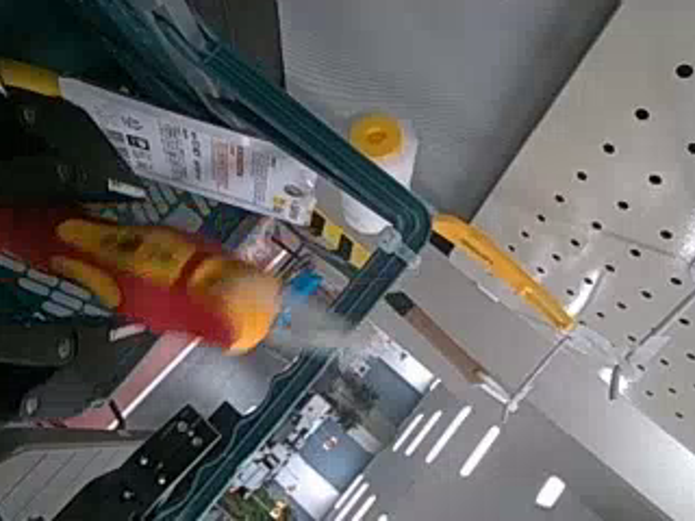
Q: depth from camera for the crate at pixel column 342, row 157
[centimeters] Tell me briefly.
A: Close to 16.8 centimetres.
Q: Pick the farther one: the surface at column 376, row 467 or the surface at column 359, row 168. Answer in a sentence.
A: The farther one is the surface at column 376, row 467.
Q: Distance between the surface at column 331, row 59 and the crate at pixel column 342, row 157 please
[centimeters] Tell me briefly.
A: Best guess: 30.7 centimetres.
